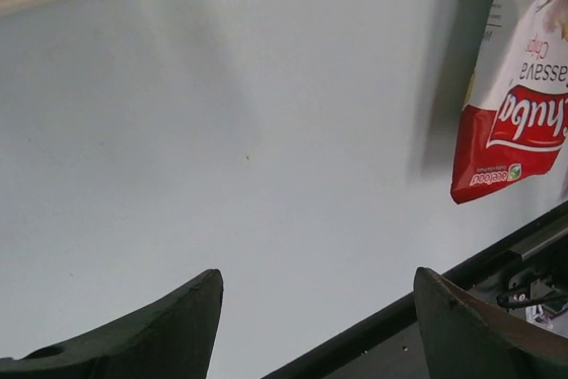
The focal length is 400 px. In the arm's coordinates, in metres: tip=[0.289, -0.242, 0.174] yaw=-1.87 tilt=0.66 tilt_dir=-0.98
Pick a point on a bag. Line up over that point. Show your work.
Bag: at (547, 28)
Where the gripper would land: (219, 177)
Error right in the picture ~ 0.265 m
Error up in the picture ~ 0.103 m
Picture right, in the arm's axes = (cos(yaw), sin(yaw)) = (cos(-1.87), sin(-1.87)) = (-0.295, -0.956)
Picture up, in the arm's axes = (-sin(yaw), cos(yaw)) = (0.956, -0.295)
Move = error right * picture right + error up * picture up = 0.265 * (-0.295, -0.956) + 0.103 * (0.956, -0.295) = (0.020, -0.284) m
New position = tip + move = (0.289, -0.242) + (0.020, -0.284) = (0.309, -0.526) m
Distance to move = sqrt(0.020**2 + (-0.284)**2) = 0.285 m
Already lined up (within 0.02 m)? 0.285 >= 0.02, so no
